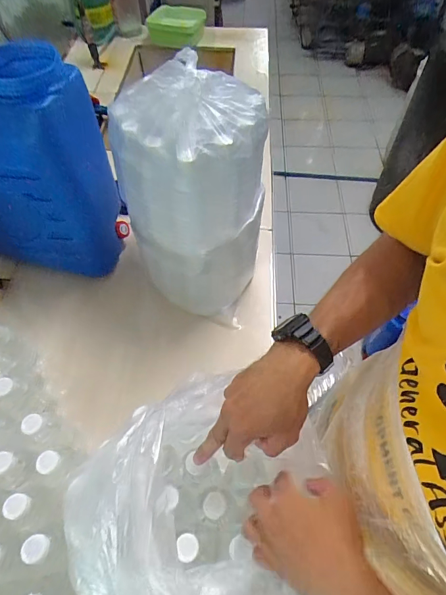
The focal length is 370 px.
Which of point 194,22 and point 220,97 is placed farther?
point 194,22

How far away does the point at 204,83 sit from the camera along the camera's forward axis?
529mm

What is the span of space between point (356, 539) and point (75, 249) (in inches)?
27.48

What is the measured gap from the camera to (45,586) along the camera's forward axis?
0.481m

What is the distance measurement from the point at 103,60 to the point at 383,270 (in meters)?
1.470

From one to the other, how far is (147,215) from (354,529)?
0.515 m

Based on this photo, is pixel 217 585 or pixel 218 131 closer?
pixel 217 585

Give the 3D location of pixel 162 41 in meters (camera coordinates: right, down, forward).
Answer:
(-0.245, -1.044, 1.497)

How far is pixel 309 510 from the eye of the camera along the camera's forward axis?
1.179ft

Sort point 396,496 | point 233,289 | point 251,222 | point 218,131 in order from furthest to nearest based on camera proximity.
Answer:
1. point 233,289
2. point 251,222
3. point 218,131
4. point 396,496

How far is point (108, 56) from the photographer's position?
140.7 centimetres

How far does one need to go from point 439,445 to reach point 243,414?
7.11 inches

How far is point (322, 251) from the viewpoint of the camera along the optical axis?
217.8 cm

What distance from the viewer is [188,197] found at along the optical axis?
0.561 m

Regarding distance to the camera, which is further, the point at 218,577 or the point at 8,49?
the point at 8,49

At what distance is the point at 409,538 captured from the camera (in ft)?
0.978

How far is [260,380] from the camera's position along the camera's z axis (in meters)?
0.389

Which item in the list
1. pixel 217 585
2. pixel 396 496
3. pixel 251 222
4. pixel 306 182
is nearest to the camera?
pixel 396 496

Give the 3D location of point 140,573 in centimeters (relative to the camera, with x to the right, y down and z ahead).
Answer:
(-6.7, 22.4, 29.9)

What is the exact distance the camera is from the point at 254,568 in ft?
1.285

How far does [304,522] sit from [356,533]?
4.7cm

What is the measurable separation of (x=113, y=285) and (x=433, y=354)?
85.1cm

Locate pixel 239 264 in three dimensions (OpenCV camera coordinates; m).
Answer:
(0.033, -0.067, 0.745)
